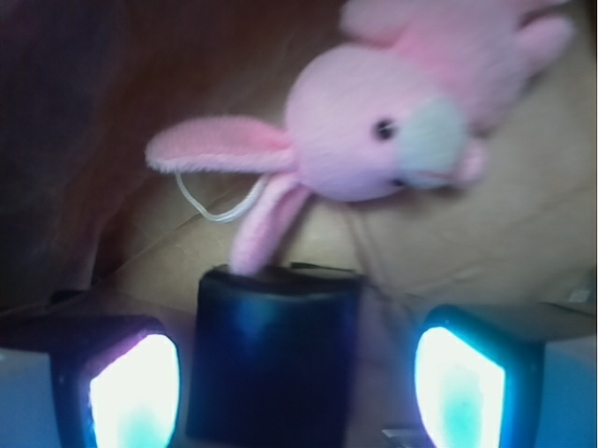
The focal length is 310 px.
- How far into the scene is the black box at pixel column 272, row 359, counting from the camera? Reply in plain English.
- Somewhere near 0.072 metres.
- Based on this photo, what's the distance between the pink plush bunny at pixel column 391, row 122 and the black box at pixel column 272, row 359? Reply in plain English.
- Around 0.059 metres.
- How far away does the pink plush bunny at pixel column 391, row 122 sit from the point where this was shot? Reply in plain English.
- About 0.060 metres from the camera.
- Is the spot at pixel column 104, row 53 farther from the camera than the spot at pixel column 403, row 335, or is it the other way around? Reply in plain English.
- The spot at pixel column 403, row 335, it's more distant.
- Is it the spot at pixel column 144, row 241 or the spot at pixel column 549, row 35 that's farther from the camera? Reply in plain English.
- The spot at pixel column 144, row 241, it's more distant.
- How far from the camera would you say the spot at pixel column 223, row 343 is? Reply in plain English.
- Around 0.074 metres.
